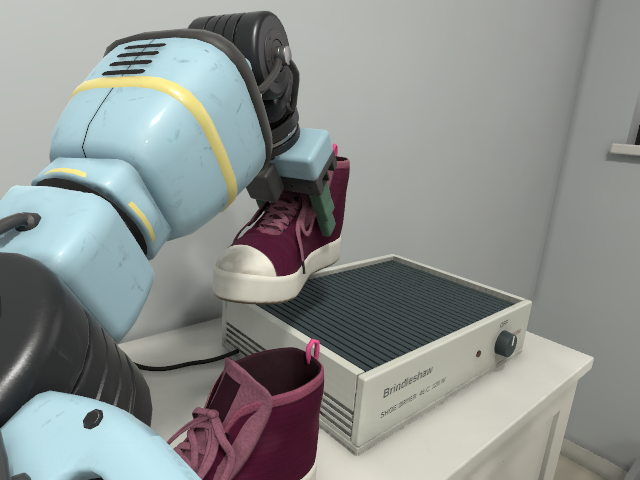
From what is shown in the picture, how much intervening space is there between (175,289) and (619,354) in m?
1.498

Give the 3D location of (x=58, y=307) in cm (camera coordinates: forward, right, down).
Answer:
(16.2, -9.3, 2.4)

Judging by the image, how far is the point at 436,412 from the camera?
56.6 cm

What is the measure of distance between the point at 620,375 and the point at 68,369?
1796 millimetres

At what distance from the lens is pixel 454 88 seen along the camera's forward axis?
1.066m

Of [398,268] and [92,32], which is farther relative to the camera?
[398,268]

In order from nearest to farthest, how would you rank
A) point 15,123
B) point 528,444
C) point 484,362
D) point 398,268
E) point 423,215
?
point 15,123 < point 484,362 < point 528,444 < point 398,268 < point 423,215

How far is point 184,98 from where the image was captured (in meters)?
0.259

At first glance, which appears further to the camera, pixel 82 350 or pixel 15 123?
pixel 15 123

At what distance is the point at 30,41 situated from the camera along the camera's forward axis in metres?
0.513

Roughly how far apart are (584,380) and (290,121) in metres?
1.649

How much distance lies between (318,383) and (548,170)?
142.5 centimetres

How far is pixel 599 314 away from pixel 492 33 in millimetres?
1022

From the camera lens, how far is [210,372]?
61.4 centimetres

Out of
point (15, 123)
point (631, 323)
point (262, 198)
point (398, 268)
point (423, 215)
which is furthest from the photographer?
point (631, 323)

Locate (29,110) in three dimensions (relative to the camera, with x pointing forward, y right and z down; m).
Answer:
(0.528, -0.336, -0.150)

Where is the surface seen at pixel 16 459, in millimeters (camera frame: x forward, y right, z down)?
(128, -85, 61)

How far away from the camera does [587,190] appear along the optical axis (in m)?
1.534

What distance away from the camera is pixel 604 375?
1563 millimetres

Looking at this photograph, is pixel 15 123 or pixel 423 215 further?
pixel 423 215

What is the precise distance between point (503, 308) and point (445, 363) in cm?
18.2

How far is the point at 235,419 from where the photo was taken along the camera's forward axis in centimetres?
34.2

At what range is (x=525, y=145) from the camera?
1.374m
